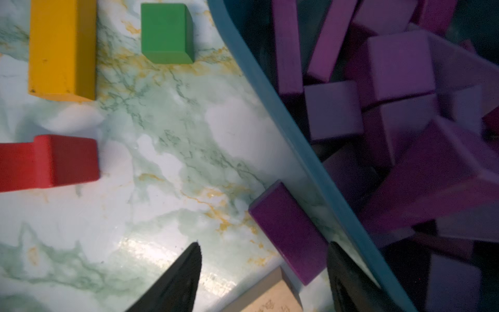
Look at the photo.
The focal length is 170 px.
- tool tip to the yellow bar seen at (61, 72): 16.0 centimetres
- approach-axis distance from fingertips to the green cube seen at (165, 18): 7.5 centimetres
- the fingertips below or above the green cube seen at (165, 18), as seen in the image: below
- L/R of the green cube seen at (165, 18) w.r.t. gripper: left
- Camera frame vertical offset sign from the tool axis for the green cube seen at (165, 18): up
